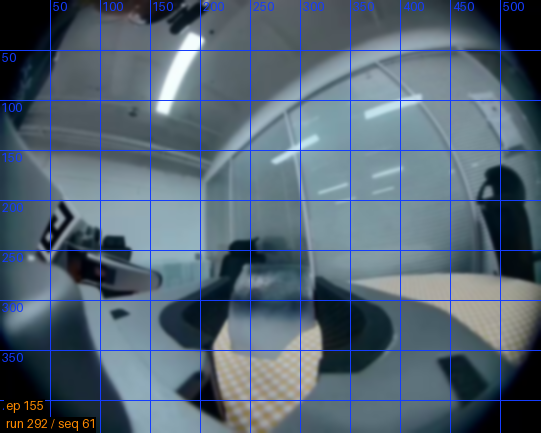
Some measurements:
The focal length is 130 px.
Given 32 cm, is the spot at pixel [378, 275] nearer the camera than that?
No.
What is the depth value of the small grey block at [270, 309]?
Around 7.7 cm.
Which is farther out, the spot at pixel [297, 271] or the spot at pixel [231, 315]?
The spot at pixel [297, 271].
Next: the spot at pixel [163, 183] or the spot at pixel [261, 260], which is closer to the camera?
The spot at pixel [261, 260].
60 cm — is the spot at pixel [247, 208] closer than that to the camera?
No.
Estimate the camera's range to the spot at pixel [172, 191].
Around 213.0 cm.
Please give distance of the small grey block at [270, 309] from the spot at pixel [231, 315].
Around 2.9 cm.
